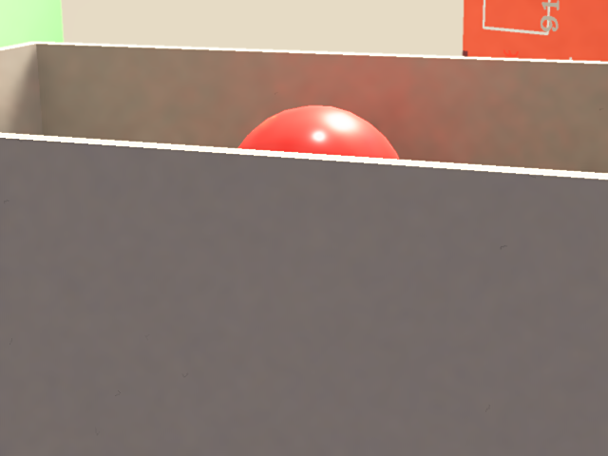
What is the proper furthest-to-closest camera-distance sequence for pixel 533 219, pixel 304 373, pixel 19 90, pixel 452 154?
pixel 19 90 → pixel 452 154 → pixel 304 373 → pixel 533 219

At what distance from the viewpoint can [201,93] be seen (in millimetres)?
493

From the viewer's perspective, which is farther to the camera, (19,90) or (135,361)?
(19,90)

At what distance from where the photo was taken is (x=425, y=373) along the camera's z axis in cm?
27.5

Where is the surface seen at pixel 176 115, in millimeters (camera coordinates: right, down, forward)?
(-56, -49, 500)

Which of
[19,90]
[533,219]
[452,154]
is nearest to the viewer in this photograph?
[533,219]

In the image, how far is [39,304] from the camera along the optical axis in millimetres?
310

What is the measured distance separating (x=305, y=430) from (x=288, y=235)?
52 millimetres

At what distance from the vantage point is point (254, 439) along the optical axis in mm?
297

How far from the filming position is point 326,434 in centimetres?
28.9

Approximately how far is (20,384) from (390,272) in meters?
0.116

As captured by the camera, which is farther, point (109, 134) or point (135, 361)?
point (109, 134)

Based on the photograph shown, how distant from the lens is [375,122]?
0.468 meters

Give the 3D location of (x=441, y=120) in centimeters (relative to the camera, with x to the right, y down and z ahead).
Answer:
(5.5, -4.3, 45.8)

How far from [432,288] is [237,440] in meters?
0.070

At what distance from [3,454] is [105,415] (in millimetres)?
39

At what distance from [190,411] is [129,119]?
0.764ft

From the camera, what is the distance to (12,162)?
0.302 meters

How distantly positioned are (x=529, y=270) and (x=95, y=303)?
116mm

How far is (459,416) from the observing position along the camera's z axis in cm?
27.5

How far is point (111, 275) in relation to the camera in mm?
300

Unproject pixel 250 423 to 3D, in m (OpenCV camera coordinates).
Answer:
(-0.014, 0.051, 0.296)
